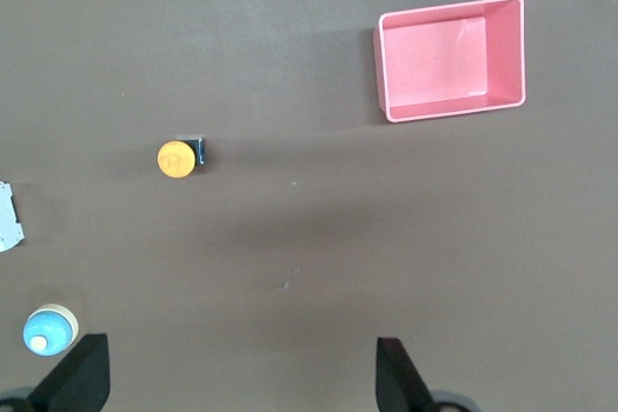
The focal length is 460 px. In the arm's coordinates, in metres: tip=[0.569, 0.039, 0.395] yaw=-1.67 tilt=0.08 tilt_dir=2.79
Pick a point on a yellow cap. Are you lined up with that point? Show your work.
Yellow cap: pixel (175, 158)
Spot straight below the gripper: (271, 170)
Gap right in the image ~ -0.097 m
Gap up in the image ~ 0.027 m
Image right, in the arm's axes = (cos(yaw), sin(yaw)) = (cos(-1.67), sin(-1.67)) = (-0.099, -0.995)
Image up, in the arm's axes = (-sin(yaw), cos(yaw)) = (0.995, -0.099)
Move = gap right * image right + gap up * image up = -0.097 * (-0.099, -0.995) + 0.027 * (0.995, -0.099) = (0.036, 0.094) m
New position = tip + move = (0.569, 0.039) + (0.036, 0.094) = (0.605, 0.133) m
Length of the move = sqrt(0.036**2 + 0.094**2) = 0.101 m
Lined up (within 0.02 m)? 0.101 >= 0.02, so no
